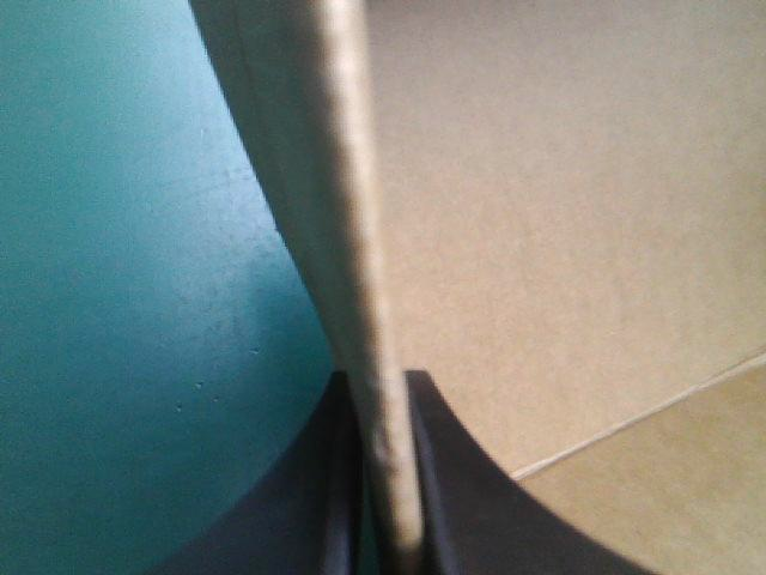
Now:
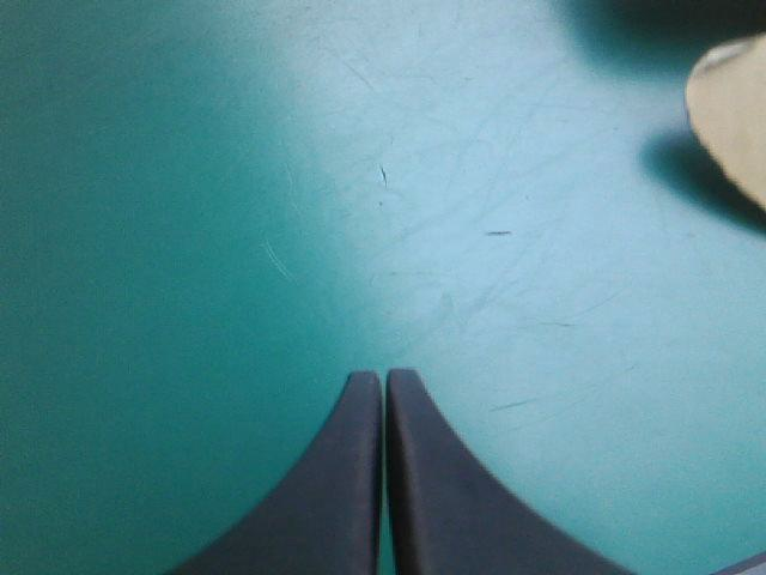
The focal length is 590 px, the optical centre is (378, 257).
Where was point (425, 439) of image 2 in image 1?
on the gripper
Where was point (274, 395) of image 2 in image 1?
out of view
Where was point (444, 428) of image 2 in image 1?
on the gripper
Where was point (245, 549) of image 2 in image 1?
on the gripper
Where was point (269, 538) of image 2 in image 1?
on the gripper
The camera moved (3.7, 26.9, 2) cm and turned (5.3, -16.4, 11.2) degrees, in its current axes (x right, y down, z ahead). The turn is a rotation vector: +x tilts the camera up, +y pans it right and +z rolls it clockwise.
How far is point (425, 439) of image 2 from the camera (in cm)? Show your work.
In image 1: it moves with the camera, so can't triangulate
Depth ≈ 8.8 cm
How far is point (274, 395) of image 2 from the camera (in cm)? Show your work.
In image 1: out of view, so can't triangulate
Depth ≈ 20.8 cm
